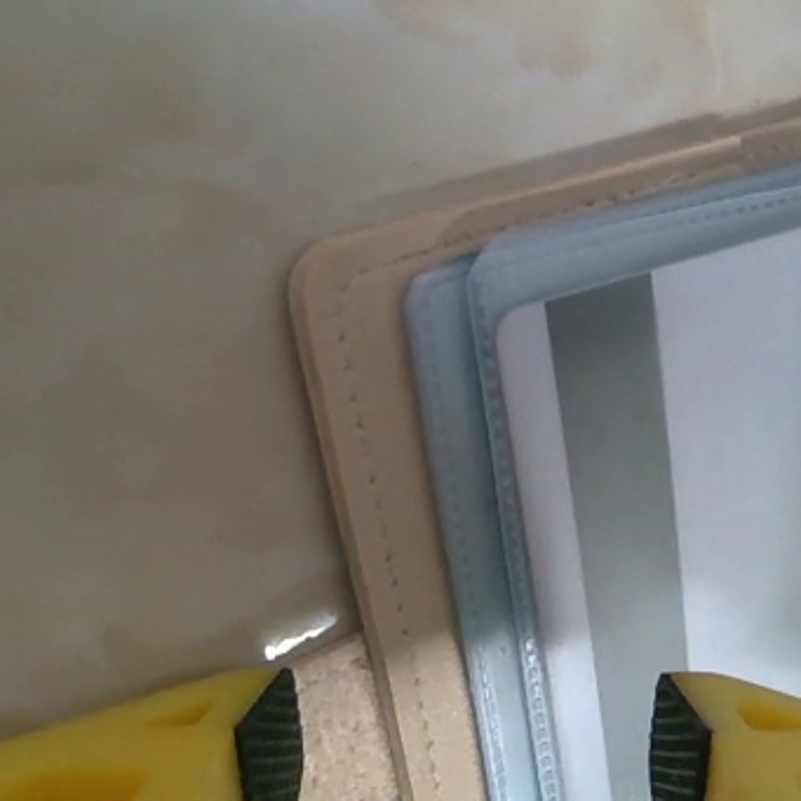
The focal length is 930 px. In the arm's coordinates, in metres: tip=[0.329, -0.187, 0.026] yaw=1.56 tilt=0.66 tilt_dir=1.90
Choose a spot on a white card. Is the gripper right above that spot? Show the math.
White card: at (764, 440)
Spot straight below the gripper: (413, 664)
Error right in the picture ~ 0.041 m
Error up in the picture ~ 0.022 m
Picture right, in the arm's axes = (cos(yaw), sin(yaw)) = (cos(1.56), sin(1.56)) = (0.011, 1.000)
Picture up, in the arm's axes = (-sin(yaw), cos(yaw)) = (-1.000, 0.011)
Move = error right * picture right + error up * picture up = 0.041 * (0.011, 1.000) + 0.022 * (-1.000, 0.011) = (-0.022, 0.041) m
Target = tip + move = (0.329, -0.187) + (-0.022, 0.041) = (0.307, -0.146) m
Distance to move = sqrt((-0.022)**2 + 0.041**2) = 0.047 m
Lined up (within 0.02 m)? 0.047 >= 0.02, so no
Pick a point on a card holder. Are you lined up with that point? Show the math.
Card holder: at (369, 510)
Spot straight below the gripper: (413, 664)
Error right in the picture ~ -0.005 m
Error up in the picture ~ 0.020 m
Picture right, in the arm's axes = (cos(yaw), sin(yaw)) = (cos(1.56), sin(1.56)) = (0.011, 1.000)
Picture up, in the arm's axes = (-sin(yaw), cos(yaw)) = (-1.000, 0.011)
Move = error right * picture right + error up * picture up = -0.005 * (0.011, 1.000) + 0.020 * (-1.000, 0.011) = (-0.020, -0.005) m
Target = tip + move = (0.329, -0.187) + (-0.020, -0.005) = (0.309, -0.192) m
Distance to move = sqrt((-0.020)**2 + (-0.005)**2) = 0.021 m
Lined up (within 0.02 m)? 0.021 >= 0.02, so no
